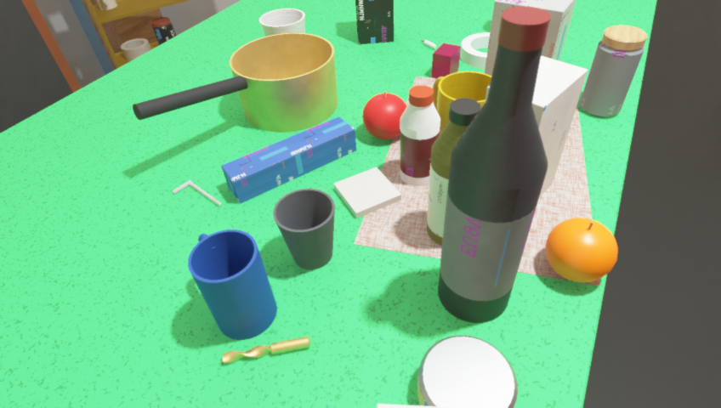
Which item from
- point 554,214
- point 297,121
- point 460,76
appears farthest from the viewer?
point 297,121

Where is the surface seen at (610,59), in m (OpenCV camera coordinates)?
(0.361, -0.210, 0.651)

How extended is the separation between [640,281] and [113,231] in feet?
4.80

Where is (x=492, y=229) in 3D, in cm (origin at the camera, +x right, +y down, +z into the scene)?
(10.8, 2.1, 36.9)

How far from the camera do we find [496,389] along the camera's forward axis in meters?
0.38

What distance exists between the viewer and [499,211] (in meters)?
0.35

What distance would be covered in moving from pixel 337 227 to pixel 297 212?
0.221 ft

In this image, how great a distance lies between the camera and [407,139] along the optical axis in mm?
577

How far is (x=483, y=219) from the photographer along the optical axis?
36.5 cm

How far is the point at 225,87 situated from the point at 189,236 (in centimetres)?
23.1

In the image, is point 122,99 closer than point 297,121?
No

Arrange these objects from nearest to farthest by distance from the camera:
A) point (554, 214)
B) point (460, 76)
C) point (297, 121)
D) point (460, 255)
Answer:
point (460, 255), point (554, 214), point (460, 76), point (297, 121)

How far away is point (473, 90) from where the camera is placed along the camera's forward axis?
67.3 centimetres

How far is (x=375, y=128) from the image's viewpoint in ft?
2.21

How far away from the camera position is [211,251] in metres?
0.45

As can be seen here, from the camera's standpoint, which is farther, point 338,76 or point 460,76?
point 338,76

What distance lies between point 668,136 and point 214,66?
190.0 cm

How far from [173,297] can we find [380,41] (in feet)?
2.25

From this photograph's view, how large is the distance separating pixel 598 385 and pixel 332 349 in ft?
3.39

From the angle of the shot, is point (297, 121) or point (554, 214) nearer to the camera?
point (554, 214)

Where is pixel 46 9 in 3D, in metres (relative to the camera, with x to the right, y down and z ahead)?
(-1.575, -0.974, 2.258)

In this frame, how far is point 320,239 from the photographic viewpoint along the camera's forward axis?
489 mm

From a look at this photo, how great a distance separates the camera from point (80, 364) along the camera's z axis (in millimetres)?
460
